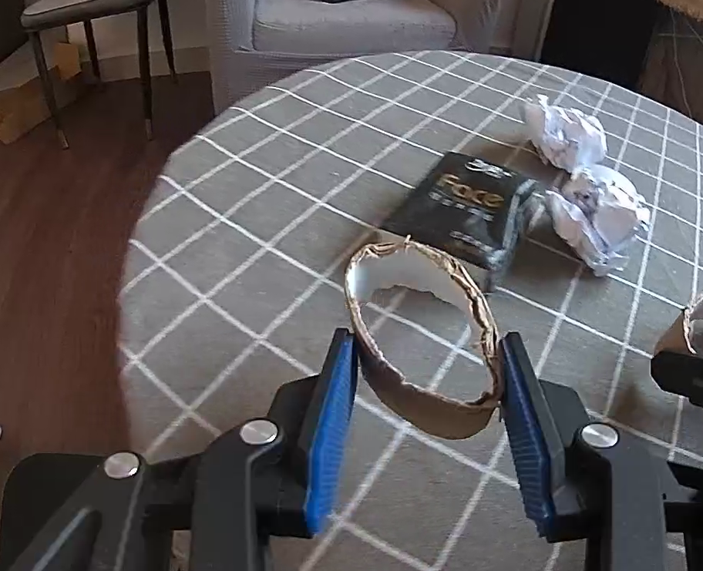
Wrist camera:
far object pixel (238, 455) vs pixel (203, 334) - Pixel (203, 334)
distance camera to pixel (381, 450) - 15.4 cm
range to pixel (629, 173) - 27.4 cm
